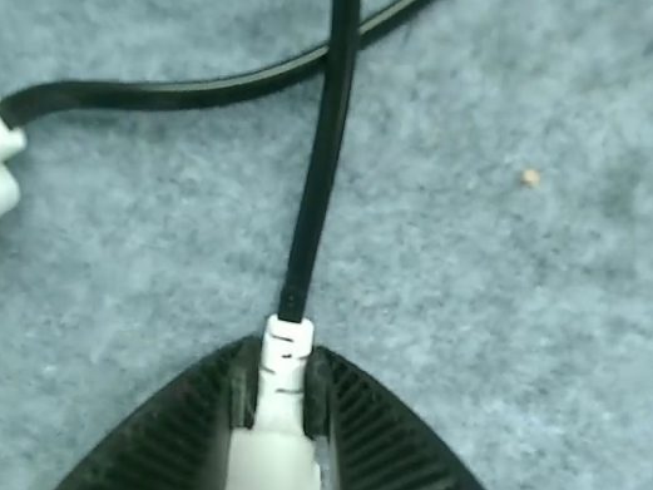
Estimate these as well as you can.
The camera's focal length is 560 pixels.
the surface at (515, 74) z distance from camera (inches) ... 3.9
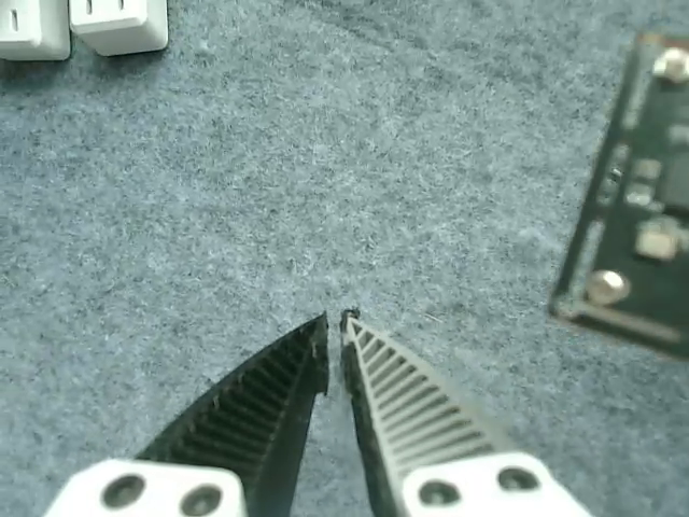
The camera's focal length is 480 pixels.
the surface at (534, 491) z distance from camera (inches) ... 2.8
